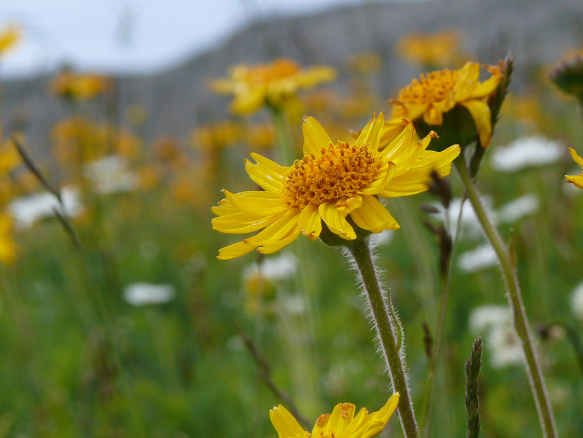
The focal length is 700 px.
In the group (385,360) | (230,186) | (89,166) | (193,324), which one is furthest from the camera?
(230,186)

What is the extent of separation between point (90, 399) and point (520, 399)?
191 centimetres

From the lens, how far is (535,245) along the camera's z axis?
11.0 feet

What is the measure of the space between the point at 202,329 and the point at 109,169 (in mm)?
1315

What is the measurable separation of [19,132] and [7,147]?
11 centimetres

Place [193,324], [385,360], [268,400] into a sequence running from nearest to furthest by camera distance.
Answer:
[385,360] < [268,400] < [193,324]

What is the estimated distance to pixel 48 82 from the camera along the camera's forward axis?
18.1 ft

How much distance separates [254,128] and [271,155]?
33 centimetres

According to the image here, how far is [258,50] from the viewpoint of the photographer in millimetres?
11705

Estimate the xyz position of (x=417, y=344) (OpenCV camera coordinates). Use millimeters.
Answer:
(659, 652, 3660)

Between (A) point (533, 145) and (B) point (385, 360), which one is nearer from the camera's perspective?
(B) point (385, 360)

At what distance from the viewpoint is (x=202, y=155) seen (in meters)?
9.35

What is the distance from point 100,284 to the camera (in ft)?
18.4

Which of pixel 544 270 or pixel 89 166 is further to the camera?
pixel 89 166

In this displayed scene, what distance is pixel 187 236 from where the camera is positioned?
806cm

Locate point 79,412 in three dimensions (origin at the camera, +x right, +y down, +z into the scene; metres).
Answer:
(-0.94, 0.86, 3.24)

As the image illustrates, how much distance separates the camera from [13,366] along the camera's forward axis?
4743 millimetres

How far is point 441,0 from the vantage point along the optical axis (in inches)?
1646

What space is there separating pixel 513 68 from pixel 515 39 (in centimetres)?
217

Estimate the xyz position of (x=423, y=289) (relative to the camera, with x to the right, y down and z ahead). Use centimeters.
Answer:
(54, 29, 284)

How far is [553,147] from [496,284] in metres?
0.90

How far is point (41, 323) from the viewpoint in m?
5.91

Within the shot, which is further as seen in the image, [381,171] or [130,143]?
[130,143]
